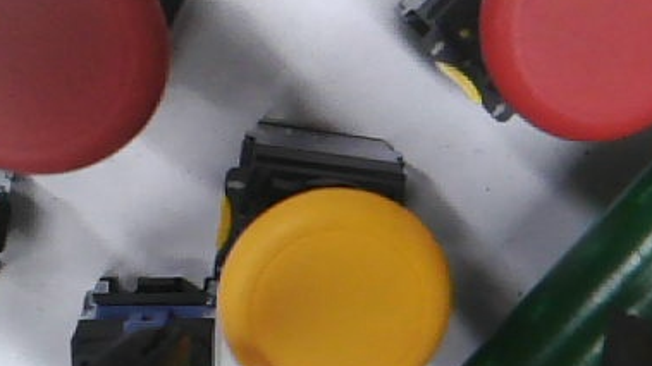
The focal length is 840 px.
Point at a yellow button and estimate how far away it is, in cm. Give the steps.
Pixel: (334, 291)
Edge pixels: (219, 298), (449, 298)
Apparent size = 449 − 219 = 230 px
True size ≈ 3.8 cm
Depth = focal length × true size / apparent size = 840 × 3.8 / 230 = 13.9 cm
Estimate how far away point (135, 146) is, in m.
0.202
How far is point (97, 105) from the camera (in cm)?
12.4
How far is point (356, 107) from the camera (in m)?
0.206
